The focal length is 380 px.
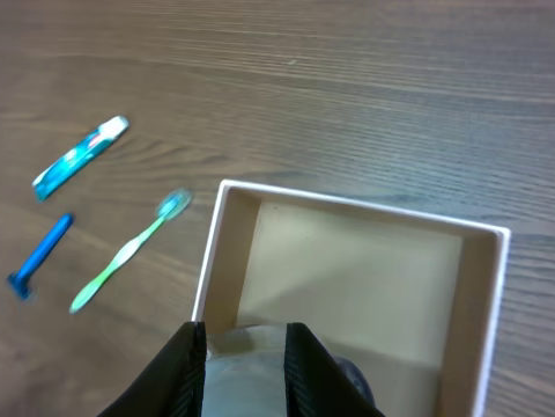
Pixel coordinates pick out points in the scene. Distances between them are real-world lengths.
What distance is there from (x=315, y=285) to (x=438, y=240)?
0.371 ft

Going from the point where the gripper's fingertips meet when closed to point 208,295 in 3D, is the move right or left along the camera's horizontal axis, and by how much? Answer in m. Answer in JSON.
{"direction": "left", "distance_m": 0.042}

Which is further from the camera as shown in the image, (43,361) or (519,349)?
(43,361)

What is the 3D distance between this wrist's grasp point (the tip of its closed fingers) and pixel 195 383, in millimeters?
15

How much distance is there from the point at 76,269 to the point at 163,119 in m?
0.20

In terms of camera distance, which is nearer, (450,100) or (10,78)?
(450,100)

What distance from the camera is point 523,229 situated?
32.3 centimetres

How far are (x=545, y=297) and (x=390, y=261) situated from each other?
4.56 inches

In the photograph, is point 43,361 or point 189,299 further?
point 43,361

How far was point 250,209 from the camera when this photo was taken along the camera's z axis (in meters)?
0.34

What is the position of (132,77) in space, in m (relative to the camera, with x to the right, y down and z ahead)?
(-0.170, -0.154, 0.423)

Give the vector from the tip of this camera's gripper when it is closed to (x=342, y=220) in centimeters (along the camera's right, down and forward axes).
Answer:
(6.9, -2.3, 25.9)

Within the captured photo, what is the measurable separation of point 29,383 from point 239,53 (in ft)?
1.47

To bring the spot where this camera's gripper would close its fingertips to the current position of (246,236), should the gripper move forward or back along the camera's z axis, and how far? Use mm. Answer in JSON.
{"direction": "forward", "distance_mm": 255}

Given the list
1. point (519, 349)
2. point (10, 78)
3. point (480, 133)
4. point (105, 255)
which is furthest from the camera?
point (10, 78)

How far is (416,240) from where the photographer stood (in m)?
0.34

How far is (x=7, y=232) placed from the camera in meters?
0.44

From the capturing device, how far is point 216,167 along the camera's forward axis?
388mm

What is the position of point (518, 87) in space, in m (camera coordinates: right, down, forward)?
(0.202, -0.102, 0.335)

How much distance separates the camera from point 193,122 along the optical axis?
0.40m

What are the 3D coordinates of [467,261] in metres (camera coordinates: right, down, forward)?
(0.148, 0.041, 0.309)

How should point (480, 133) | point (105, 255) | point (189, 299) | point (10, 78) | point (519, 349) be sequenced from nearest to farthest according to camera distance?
point (519, 349), point (480, 133), point (189, 299), point (105, 255), point (10, 78)

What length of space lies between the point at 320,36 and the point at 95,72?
0.27 meters

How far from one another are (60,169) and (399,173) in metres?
0.37

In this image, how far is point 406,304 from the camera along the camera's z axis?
335 mm

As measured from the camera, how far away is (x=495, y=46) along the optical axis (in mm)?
342

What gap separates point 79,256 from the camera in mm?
412
